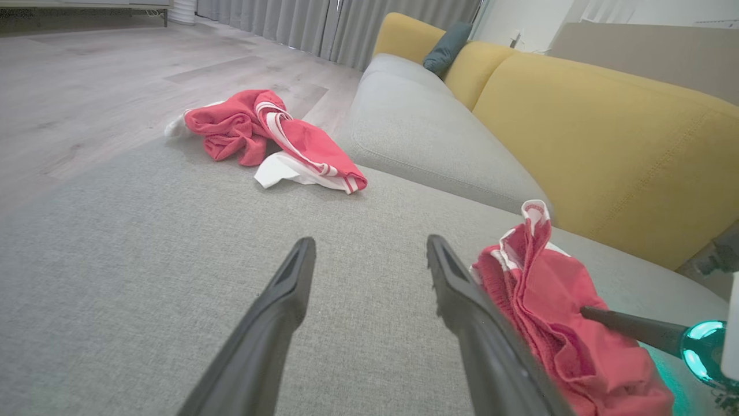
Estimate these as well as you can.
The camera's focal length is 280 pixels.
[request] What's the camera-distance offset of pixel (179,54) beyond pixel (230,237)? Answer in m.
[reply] approx. 1.581m
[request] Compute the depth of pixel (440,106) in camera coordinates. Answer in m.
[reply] approx. 1.092m
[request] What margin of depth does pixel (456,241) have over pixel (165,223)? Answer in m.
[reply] approx. 0.094m
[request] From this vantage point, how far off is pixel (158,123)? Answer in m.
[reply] approx. 1.081m
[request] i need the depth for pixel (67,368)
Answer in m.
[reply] approx. 0.142m
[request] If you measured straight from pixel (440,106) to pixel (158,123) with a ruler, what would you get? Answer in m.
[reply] approx. 1.105m
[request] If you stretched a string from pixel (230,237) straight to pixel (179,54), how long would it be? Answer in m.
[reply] approx. 2.252m
